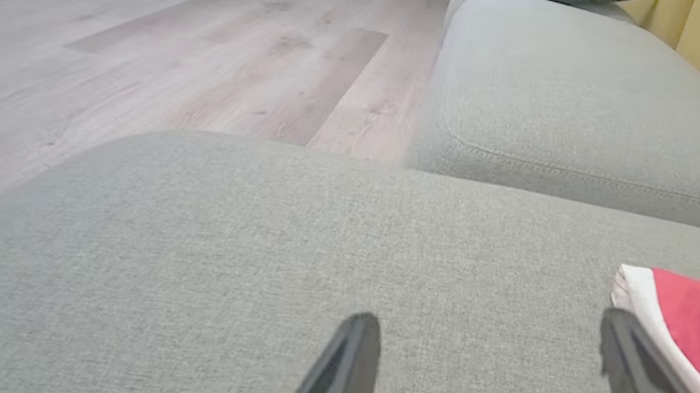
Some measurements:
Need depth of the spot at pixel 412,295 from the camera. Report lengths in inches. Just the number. 11.6
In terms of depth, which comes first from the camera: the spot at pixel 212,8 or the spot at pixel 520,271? spot at pixel 520,271
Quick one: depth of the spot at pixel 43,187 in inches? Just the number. 15.6
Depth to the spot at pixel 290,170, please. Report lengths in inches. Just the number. 17.0
